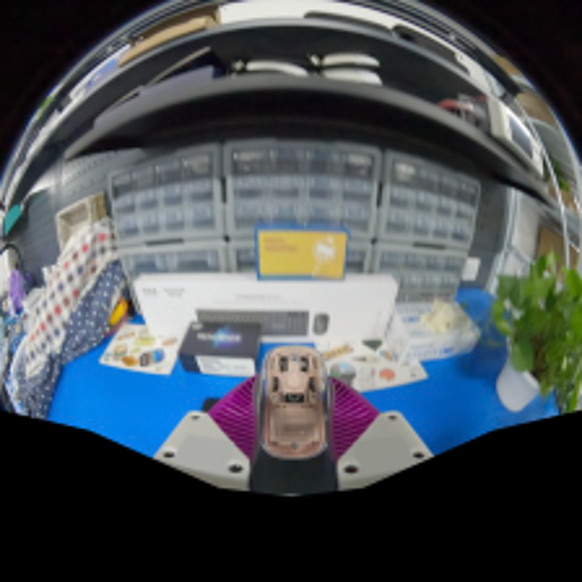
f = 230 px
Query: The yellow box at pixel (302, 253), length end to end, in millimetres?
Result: In real life, the yellow box at pixel (302, 253) is about 144 mm long.
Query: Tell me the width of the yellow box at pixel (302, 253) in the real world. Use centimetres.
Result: The width of the yellow box at pixel (302, 253) is 8.0 cm.
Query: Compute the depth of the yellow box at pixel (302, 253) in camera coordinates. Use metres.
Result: Measured from the camera, the yellow box at pixel (302, 253) is 0.373 m away.
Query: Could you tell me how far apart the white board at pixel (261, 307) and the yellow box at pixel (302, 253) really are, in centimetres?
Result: The 3D distance between the white board at pixel (261, 307) and the yellow box at pixel (302, 253) comes to 13.1 cm.
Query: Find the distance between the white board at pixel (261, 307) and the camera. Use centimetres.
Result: Looking through the camera, the white board at pixel (261, 307) is about 42.4 cm away.
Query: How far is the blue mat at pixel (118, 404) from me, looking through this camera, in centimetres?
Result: Seen from the camera, the blue mat at pixel (118, 404) lies at a depth of 28.2 cm.
